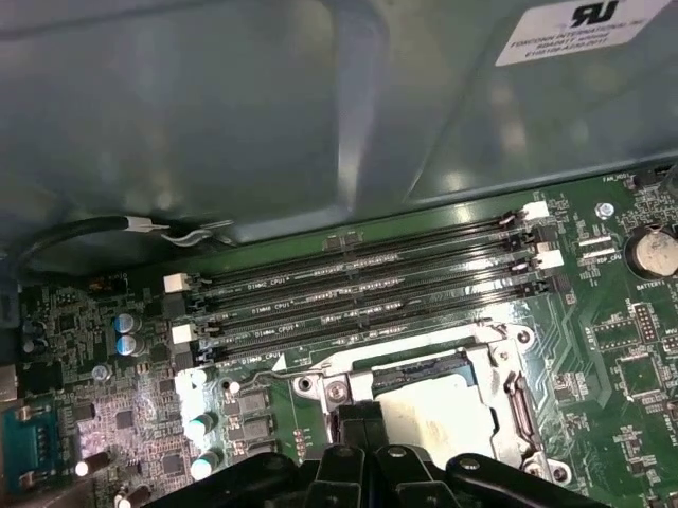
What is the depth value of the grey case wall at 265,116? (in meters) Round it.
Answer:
0.09 m.
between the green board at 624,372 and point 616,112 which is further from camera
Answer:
The green board at 624,372.
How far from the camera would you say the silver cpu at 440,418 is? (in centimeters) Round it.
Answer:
16 cm.
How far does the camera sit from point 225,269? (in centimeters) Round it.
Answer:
18 cm.
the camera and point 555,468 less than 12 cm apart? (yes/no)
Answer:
No.
